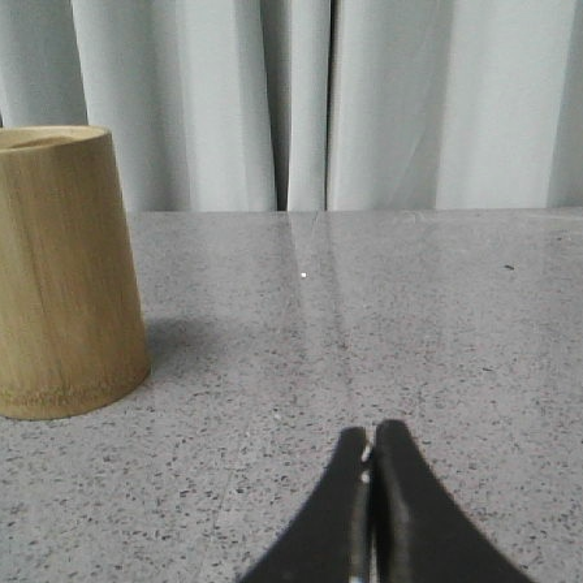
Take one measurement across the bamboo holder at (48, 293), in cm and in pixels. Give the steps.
True size ≈ 14.7 cm
Edge pixels: (20, 129), (68, 415)
Size in pixels = sqrt((68 - 20)^2 + (415 - 129)^2) = 290 px
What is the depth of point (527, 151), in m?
0.66
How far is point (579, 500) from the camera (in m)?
0.25
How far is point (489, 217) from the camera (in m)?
0.65
